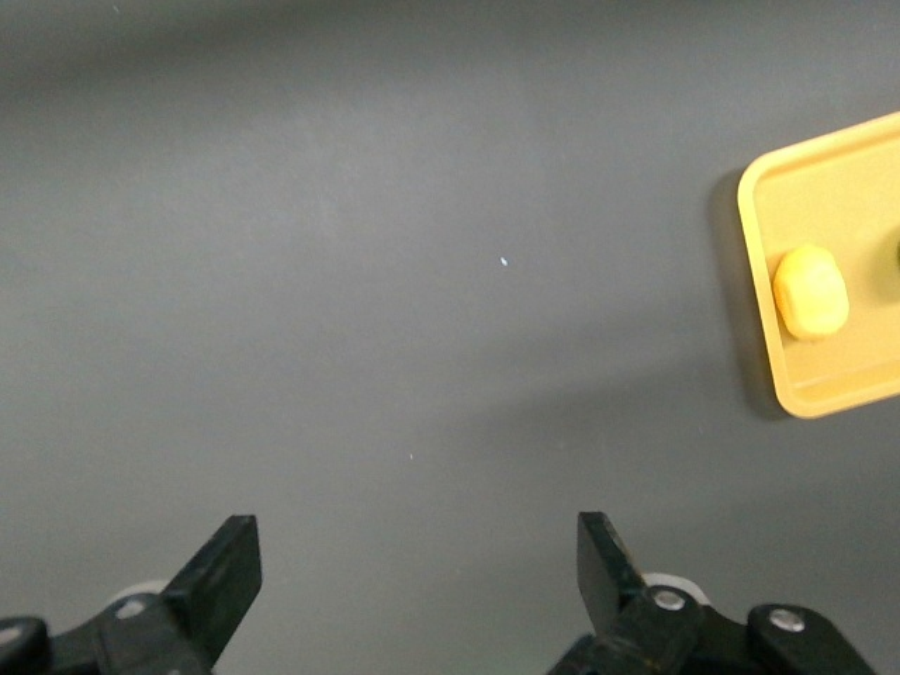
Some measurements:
What's the real length of the potato seen at <810, 290>, longest dimension? Give it in meters. Leave out the unit. 0.088
If you stretched a string from the tray seen at <844, 191> straight to the potato seen at <810, 290>, how long would it be? Give it in meters. Leave out the unit. 0.110
